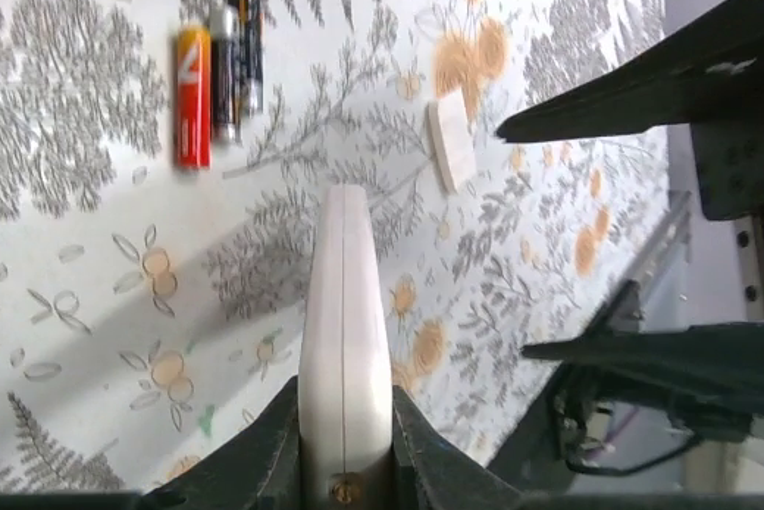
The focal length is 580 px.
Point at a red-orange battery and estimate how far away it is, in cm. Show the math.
Position in the image: (194, 105)
Edges: (193, 25), (193, 166)
Apparent size = 166 - 25 = 141 px
Real size ≈ 4.3 cm
Distance from the camera = focal length · real size / apparent size = 580 · 4.3 / 141 = 17.7 cm
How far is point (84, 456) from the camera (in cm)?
18.0
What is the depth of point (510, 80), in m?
0.344
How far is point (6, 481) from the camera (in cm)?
16.4
